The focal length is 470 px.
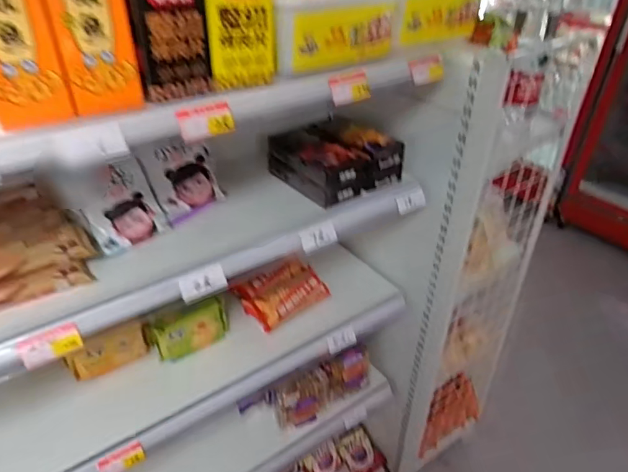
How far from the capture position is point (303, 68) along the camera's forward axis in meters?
0.64

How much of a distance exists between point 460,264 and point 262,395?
1.855ft

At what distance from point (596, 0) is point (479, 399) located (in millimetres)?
2063

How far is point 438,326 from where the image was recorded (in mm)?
1077

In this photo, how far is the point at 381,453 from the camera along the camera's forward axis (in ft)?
4.66

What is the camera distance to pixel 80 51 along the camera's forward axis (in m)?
0.49

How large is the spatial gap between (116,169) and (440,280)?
670 millimetres

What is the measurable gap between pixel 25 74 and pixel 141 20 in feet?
0.43

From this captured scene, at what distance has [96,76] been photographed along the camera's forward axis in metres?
0.51

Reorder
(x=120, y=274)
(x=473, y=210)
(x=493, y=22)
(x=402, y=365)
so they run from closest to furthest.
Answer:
1. (x=120, y=274)
2. (x=493, y=22)
3. (x=473, y=210)
4. (x=402, y=365)

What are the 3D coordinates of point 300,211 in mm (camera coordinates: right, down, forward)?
(-25, -43, 825)

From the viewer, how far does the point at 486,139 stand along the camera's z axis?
33.18 inches

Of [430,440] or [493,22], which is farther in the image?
[430,440]

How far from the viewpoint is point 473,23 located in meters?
0.84

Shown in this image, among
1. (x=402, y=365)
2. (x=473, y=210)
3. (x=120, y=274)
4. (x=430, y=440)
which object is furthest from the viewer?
(x=430, y=440)

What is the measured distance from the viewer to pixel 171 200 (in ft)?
2.60

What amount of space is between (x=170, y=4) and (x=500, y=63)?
1.764 ft

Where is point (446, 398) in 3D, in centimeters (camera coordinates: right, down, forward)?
(38.3, 46.9, 135.4)

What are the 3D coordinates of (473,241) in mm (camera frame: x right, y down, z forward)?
(345, 13, 1012)

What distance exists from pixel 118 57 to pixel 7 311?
367 millimetres

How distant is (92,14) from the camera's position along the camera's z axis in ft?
1.57

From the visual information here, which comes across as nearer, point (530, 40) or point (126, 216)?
point (126, 216)

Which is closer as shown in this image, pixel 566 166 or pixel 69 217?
pixel 69 217
